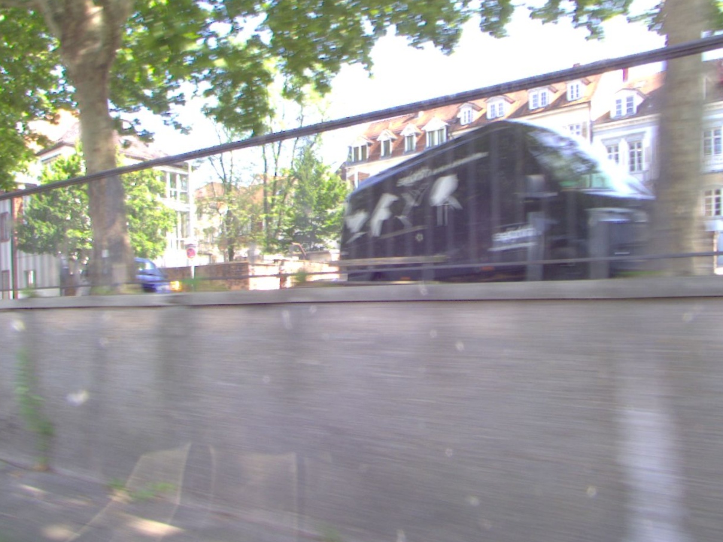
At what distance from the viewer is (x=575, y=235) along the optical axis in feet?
21.8

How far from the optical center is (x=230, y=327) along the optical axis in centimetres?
391

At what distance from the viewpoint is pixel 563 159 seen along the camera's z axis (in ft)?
9.63

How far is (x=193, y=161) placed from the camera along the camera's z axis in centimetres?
438

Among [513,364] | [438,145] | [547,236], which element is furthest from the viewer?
[547,236]

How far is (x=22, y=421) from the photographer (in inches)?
208

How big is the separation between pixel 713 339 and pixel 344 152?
2241mm

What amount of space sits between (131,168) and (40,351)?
1828 millimetres

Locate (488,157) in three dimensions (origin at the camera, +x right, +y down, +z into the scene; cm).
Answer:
(66, -56, 306)

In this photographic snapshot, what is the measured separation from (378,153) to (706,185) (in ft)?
12.9

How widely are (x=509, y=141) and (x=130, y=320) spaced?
120 inches

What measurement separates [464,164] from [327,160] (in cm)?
95

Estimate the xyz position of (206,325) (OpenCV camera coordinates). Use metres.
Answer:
(-1.07, 0.37, 4.08)

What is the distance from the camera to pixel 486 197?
312 cm

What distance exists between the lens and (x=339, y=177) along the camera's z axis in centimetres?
355

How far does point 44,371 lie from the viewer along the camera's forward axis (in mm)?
5134

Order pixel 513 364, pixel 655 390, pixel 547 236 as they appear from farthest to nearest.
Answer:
pixel 547 236 → pixel 513 364 → pixel 655 390

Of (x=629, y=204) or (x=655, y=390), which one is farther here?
(x=629, y=204)

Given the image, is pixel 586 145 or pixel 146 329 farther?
pixel 146 329

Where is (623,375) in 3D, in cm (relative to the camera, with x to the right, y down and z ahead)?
(116, 44, 254)

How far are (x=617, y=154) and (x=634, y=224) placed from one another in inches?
159

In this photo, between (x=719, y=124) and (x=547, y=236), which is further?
(x=547, y=236)

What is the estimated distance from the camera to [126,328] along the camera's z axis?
4.53 meters
